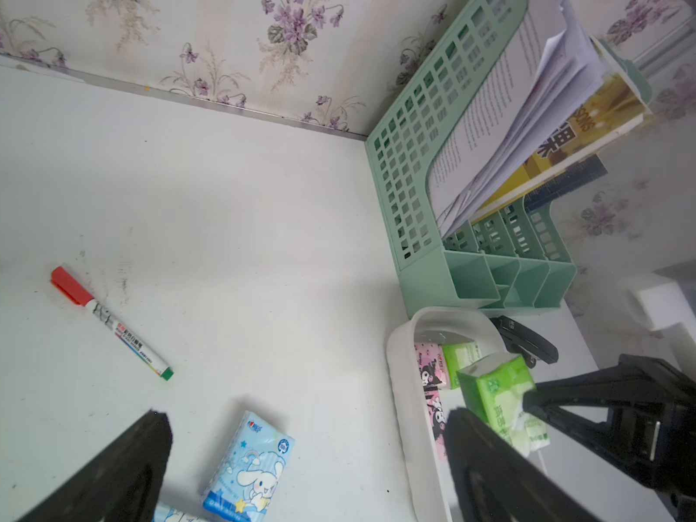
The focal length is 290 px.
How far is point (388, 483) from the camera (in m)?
0.328
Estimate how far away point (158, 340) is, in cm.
29.3
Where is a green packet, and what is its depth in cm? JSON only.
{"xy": [495, 382], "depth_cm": 23.5}
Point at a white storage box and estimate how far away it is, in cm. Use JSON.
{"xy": [441, 325], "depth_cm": 40.2}
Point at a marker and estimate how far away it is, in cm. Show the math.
Location: (63, 280)
Opposite edges: (53, 271), (169, 378)
Size in pixels = √((169 - 53)² + (378 - 271)²) = 158 px
Real size ≈ 14.2 cm
Depth = focal length × real size / size in pixels = 290 × 14.2 / 158 = 26.1 cm
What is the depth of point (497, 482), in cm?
7.2
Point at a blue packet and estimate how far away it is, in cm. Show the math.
Location: (243, 485)
Opposite edges: (223, 458), (276, 485)
Size in pixels = √((276 - 223)² + (485 - 458)²) = 59 px
Real size ≈ 5.3 cm
Depth = focal length × real size / size in pixels = 290 × 5.3 / 59 = 26.1 cm
